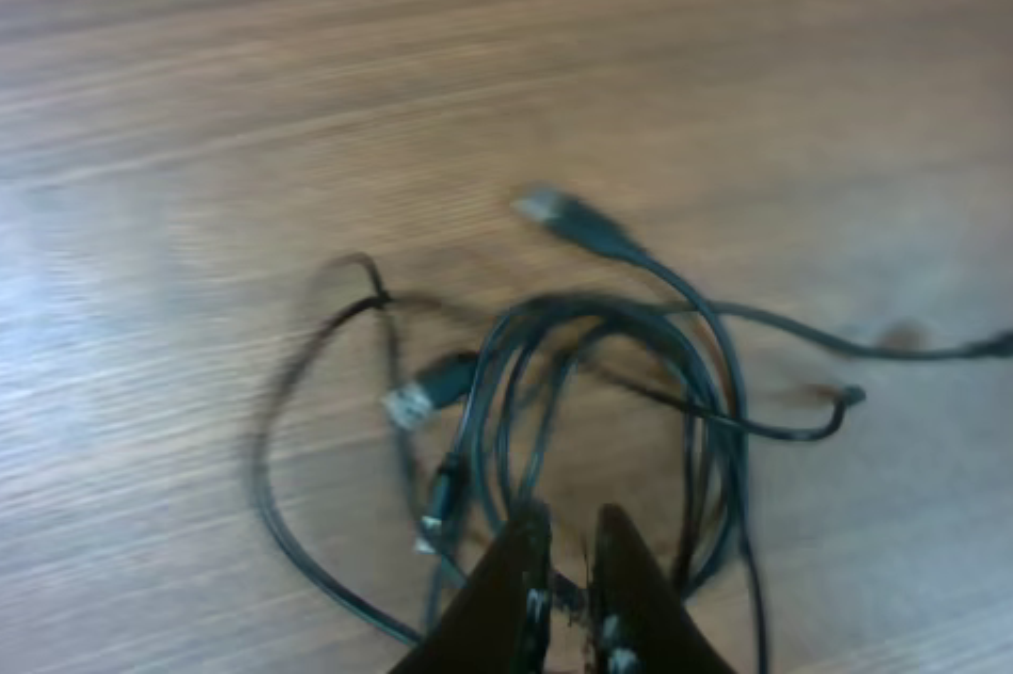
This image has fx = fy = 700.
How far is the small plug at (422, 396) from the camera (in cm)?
23.6
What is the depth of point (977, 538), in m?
0.281
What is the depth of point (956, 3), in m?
0.288
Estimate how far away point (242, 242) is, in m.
0.230
